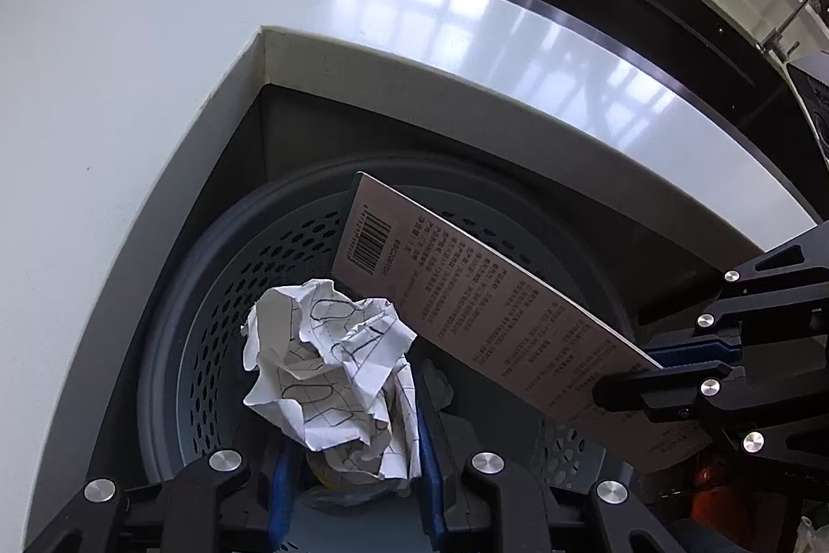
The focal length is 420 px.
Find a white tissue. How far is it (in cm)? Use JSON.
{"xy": [327, 355], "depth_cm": 8.6}
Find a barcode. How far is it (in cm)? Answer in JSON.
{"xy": [373, 232], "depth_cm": 16.5}
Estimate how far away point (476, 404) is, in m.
0.36
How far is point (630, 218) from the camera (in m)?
0.19
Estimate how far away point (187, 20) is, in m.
0.15
